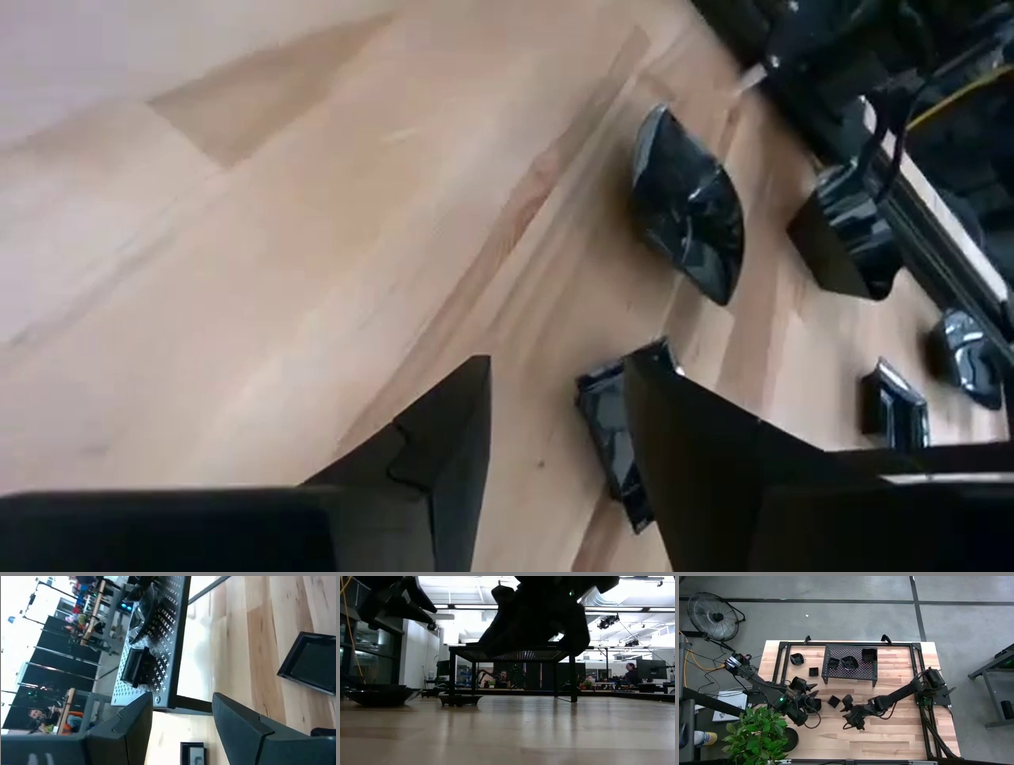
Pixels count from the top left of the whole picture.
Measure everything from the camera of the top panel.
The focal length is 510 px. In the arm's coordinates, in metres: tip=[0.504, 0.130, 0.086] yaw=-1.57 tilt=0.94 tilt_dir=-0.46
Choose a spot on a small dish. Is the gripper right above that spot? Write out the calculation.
Small dish: at (607, 432)
Going straight down, the gripper lands at: (418, 434)
Gap right in the picture: about 0.077 m
Gap up in the picture: about 0.006 m
Picture right, in the arm's axes = (cos(yaw), sin(yaw)) = (cos(-1.57), sin(-1.57)) = (0.001, -1.000)
Picture up, in the arm's axes = (-sin(yaw), cos(yaw)) = (1.000, 0.001)
Move = gap right * picture right + gap up * picture up = 0.077 * (0.001, -1.000) + 0.006 * (1.000, 0.001) = (0.006, -0.077) m
Goal = tip + move = (0.504, 0.130) + (0.006, -0.077) = (0.510, 0.053) m
Distance to move = sqrt(0.006^2 + (-0.077)^2) = 0.077 m
Lined up (within 0.02 m)? 0.077 >= 0.02, so no
